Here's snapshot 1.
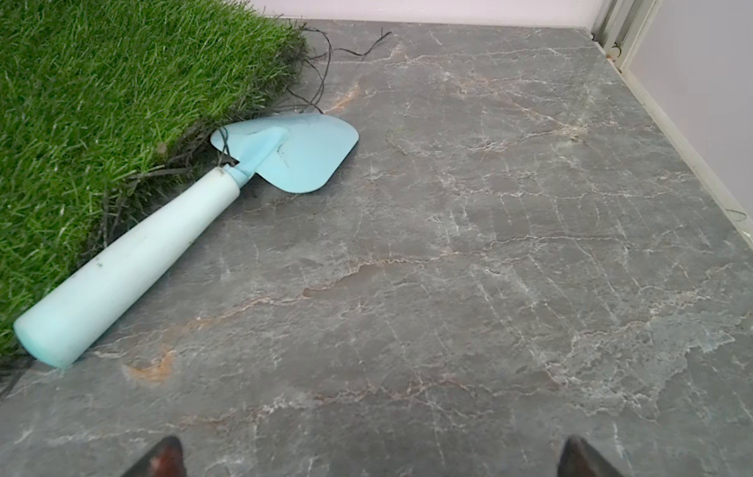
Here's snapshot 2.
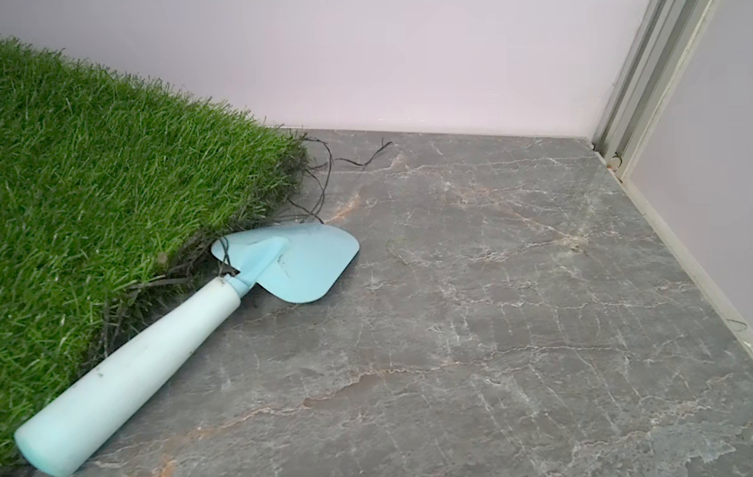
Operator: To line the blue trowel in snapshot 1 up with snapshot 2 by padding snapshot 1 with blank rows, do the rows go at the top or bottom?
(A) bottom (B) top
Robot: (B)
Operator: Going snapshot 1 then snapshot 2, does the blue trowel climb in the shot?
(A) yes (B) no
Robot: (B)
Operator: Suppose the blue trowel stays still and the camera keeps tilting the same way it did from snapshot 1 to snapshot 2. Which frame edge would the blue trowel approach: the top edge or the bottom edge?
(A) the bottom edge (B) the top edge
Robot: (A)
